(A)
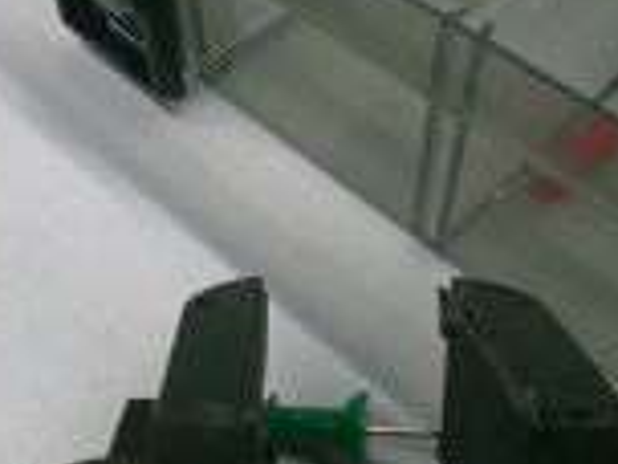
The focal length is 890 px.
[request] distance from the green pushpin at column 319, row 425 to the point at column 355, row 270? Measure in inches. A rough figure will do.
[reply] 1 inch
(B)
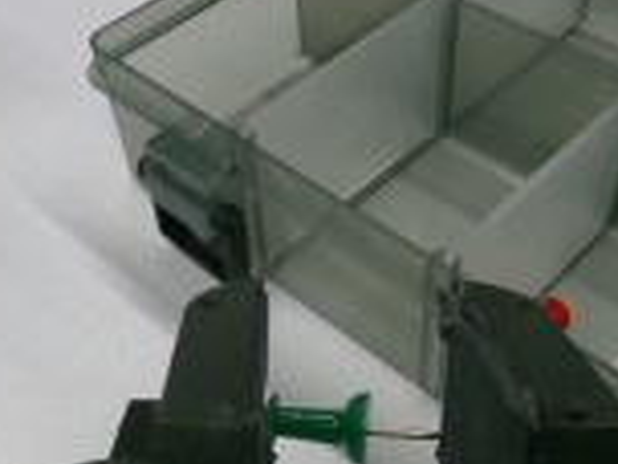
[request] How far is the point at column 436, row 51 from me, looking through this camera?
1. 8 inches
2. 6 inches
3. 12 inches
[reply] 1. 8 inches
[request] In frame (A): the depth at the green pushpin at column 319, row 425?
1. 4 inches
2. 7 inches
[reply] 1. 4 inches
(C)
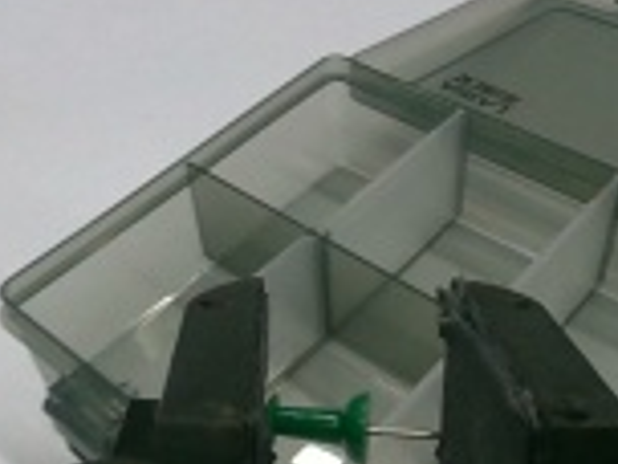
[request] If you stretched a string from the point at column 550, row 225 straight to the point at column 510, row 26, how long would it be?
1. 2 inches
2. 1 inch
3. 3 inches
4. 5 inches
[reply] 4. 5 inches
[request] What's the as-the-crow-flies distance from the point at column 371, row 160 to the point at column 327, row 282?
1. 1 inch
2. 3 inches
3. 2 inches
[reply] 2. 3 inches
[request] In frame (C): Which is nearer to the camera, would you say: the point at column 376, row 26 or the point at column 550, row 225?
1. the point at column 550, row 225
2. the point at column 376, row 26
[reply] 1. the point at column 550, row 225
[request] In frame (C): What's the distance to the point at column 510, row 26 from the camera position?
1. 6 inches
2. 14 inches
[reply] 2. 14 inches
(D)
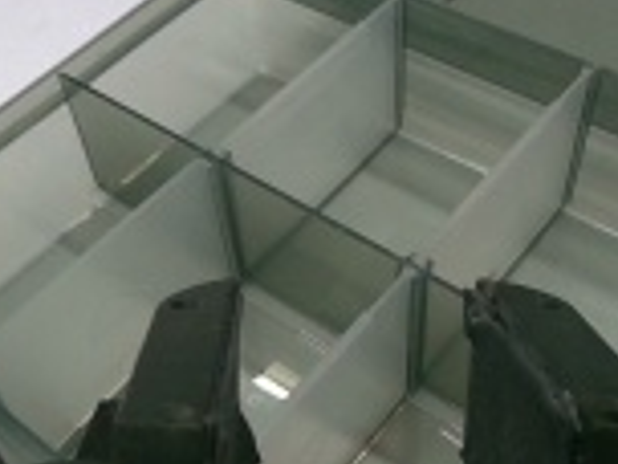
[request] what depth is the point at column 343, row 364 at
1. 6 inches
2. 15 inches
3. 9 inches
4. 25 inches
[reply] 1. 6 inches
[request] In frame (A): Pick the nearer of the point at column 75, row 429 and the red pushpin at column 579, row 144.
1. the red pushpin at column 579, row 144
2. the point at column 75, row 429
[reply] 1. the red pushpin at column 579, row 144
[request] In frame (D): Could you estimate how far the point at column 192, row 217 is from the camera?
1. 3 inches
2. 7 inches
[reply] 2. 7 inches
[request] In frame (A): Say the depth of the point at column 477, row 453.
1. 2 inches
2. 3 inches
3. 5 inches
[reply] 2. 3 inches
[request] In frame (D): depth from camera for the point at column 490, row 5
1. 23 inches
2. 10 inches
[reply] 2. 10 inches
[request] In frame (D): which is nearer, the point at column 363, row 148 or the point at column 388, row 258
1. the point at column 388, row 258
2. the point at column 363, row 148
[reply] 1. the point at column 388, row 258
